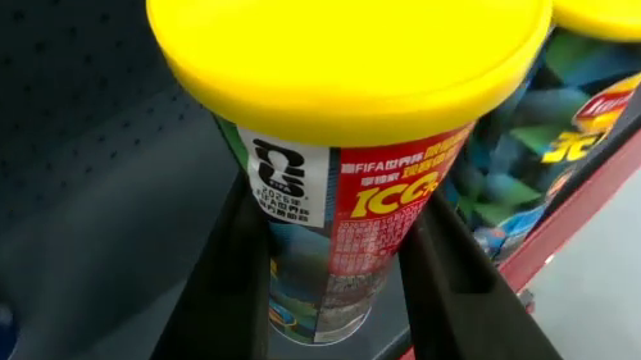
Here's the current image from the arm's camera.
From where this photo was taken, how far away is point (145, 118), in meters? 0.403 m.
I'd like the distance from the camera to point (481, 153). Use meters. 0.250 m.
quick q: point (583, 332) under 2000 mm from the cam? Yes.
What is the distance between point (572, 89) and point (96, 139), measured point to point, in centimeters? 37.2 cm.
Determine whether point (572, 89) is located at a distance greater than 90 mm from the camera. Yes.
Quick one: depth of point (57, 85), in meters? 0.333 m.
